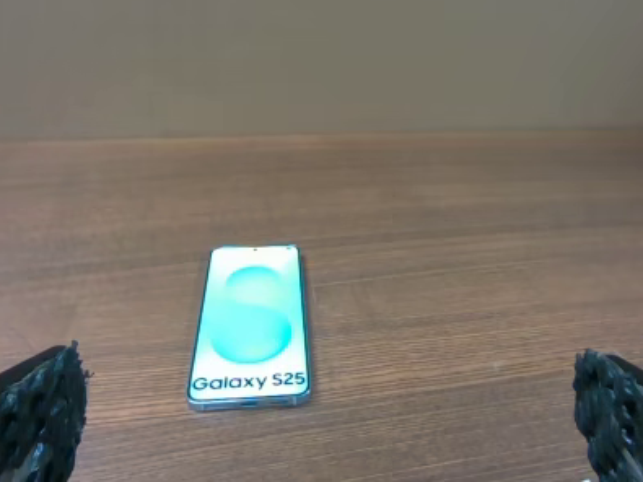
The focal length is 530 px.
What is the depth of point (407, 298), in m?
0.382
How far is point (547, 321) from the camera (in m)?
0.371
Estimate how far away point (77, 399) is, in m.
0.093
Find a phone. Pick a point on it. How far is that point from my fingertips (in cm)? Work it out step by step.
Where the fingertips would meet: at (335, 377), depth ~ 9.5 cm
Phone: at (251, 367), depth ~ 30.9 cm
Ahead = object depth - fingertip depth = 30.9 - 9.5 = 21.4 cm
Right of the fingertips ~ -5.1 cm
Down from the fingertips ~ 7.0 cm
Distance = sqrt(ahead**2 + right**2 + down**2) = sqrt(21.4**2 + (-5.1)**2 + 7.0**2) = 23.1 cm
